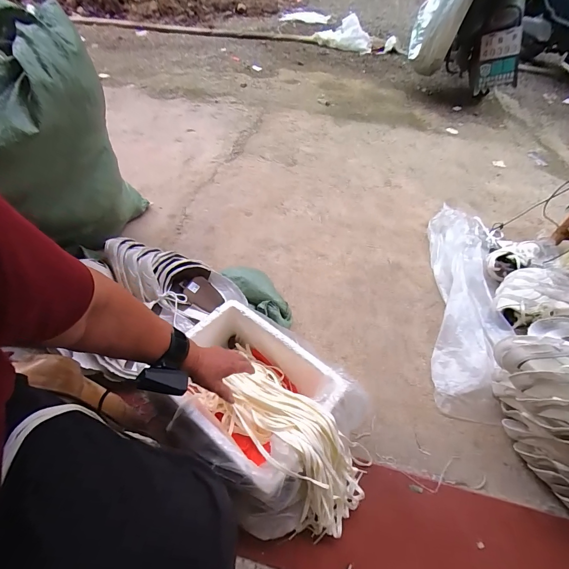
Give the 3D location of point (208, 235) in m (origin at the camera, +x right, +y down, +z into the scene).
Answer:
(-0.292, -0.189, 1.179)

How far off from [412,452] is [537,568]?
26.3cm

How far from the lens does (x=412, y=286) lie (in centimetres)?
105.5

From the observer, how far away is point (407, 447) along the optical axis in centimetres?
70.4

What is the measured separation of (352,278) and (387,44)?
6.823ft

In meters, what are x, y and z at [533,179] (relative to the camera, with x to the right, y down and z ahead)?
(1.246, -0.526, 1.541)

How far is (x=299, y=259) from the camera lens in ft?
3.689

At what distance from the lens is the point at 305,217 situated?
4.233 feet

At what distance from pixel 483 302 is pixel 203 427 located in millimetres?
885

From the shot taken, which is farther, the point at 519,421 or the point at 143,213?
the point at 143,213

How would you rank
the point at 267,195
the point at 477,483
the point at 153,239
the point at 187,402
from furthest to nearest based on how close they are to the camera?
the point at 267,195 > the point at 153,239 > the point at 477,483 > the point at 187,402

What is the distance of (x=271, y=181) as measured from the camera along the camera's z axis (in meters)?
1.476

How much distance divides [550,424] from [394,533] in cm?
38.1

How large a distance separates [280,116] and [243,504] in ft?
6.778

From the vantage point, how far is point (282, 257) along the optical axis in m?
1.130

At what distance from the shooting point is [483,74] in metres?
1.644

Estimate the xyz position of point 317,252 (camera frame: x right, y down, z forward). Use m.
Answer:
(0.123, -0.118, 1.143)

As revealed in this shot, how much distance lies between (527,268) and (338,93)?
1785mm

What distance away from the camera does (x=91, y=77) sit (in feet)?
2.552

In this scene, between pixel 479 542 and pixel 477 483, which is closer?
pixel 479 542

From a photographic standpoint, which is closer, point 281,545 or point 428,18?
point 281,545

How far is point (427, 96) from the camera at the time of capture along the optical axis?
6.585 ft

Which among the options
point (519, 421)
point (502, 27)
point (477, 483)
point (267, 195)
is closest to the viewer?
point (477, 483)
